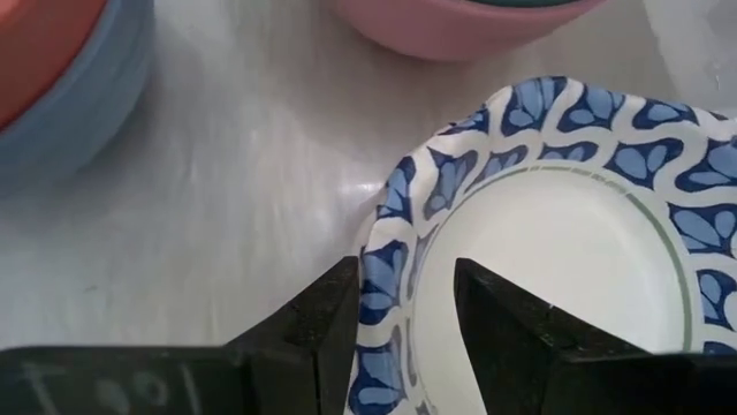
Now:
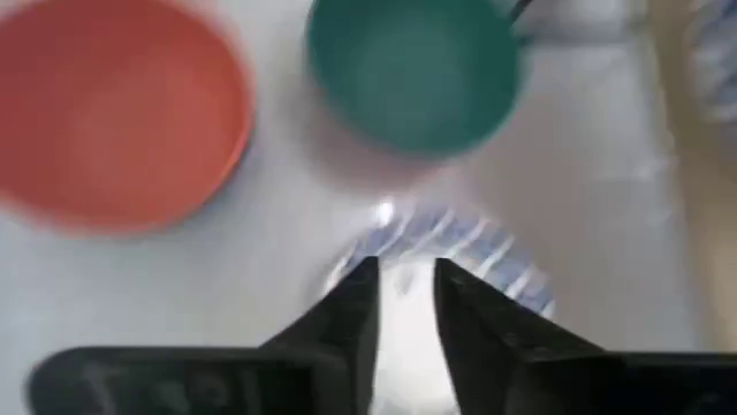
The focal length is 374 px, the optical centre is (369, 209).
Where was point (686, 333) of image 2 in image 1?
out of view
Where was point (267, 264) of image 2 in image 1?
[239, 283]
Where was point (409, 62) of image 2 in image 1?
out of view
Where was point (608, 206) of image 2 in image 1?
out of view
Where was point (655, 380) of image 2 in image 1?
on the gripper
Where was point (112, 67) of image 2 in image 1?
out of view
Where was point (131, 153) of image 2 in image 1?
out of view
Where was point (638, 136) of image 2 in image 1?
out of view
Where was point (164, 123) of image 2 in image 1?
out of view
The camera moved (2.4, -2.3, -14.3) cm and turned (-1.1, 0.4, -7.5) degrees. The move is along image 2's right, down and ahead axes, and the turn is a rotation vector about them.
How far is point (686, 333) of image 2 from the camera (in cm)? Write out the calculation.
Match in image 1: out of view, so can't triangulate
Depth by eye ≈ 34.7 cm
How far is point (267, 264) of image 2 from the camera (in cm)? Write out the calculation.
Match in image 1: (239, 283)
Lens distortion: small
Without the rotation = (239, 283) rotated by (1.1, -0.4, 7.5) degrees = (228, 258)
Disparity in x = 228 − 267 = -39 px
Pixels from centre = 228 − 369 = -141 px
Depth = (focal length × move right − pixels from centre × move ahead) / disparity = (374 × 2.4 − (-141) × (-14.3)) / (-39) = (897.6 − 2016.3) / (-39) = -1118.7 / (-39) = 28.7 cm
